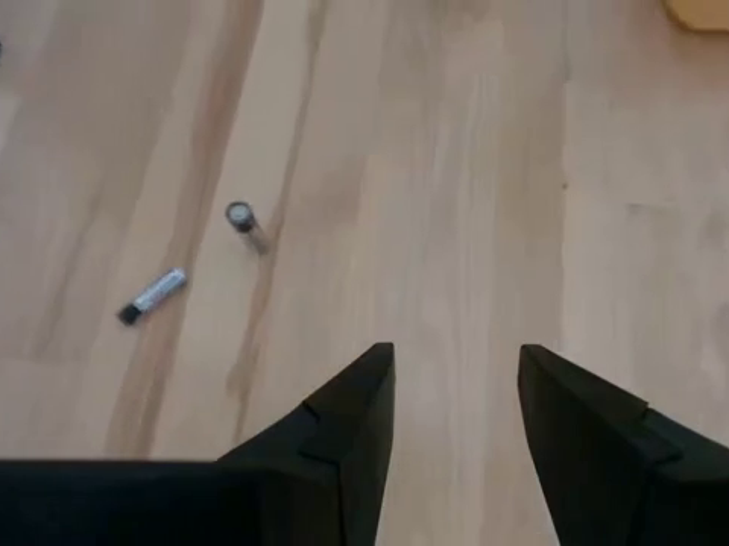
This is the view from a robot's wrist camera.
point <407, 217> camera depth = 32.7 cm.
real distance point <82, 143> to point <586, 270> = 34.5 cm.
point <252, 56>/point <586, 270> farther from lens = Point <252, 56>.
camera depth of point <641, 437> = 6.1 cm.
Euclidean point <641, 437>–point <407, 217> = 27.2 cm.
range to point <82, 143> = 34.3 cm.
